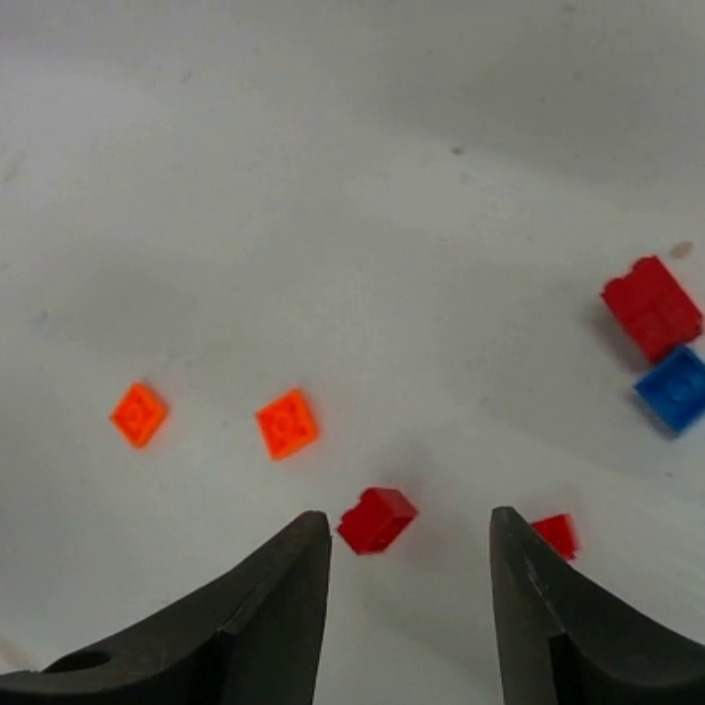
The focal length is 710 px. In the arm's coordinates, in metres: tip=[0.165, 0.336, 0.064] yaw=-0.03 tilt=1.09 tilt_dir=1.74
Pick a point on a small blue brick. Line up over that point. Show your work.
Small blue brick: at (682, 388)
Where the gripper would land: (474, 531)
Error right in the image ~ 0.056 m
Error up in the image ~ 0.031 m
Image right, in the arm's axes = (cos(yaw), sin(yaw)) = (cos(-0.03), sin(-0.03)) = (1.000, -0.030)
Image up, in the arm's axes = (-sin(yaw), cos(yaw)) = (0.030, 1.000)
Move = error right * image right + error up * image up = 0.056 * (1.000, -0.030) + 0.031 * (0.030, 1.000) = (0.057, 0.029) m
Goal = tip + move = (0.165, 0.336) + (0.057, 0.029) = (0.222, 0.365) m
Distance to move = sqrt(0.057**2 + 0.029**2) = 0.064 m
Lined up already (within 0.02 m)? 0.064 >= 0.02, so no
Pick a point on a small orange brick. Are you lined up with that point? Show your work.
Small orange brick: at (290, 427)
Where the gripper would land: (474, 531)
Error right in the image ~ -0.054 m
Error up in the image ~ 0.031 m
Image right, in the arm's axes = (cos(yaw), sin(yaw)) = (cos(-0.03), sin(-0.03)) = (1.000, -0.030)
Image up, in the arm's axes = (-sin(yaw), cos(yaw)) = (0.030, 1.000)
Move = error right * image right + error up * image up = -0.054 * (1.000, -0.030) + 0.031 * (0.030, 1.000) = (-0.053, 0.033) m
Goal = tip + move = (0.165, 0.336) + (-0.053, 0.033) = (0.112, 0.369) m
Distance to move = sqrt((-0.053)**2 + 0.033**2) = 0.062 m
Lined up (within 0.02 m)? 0.062 >= 0.02, so no
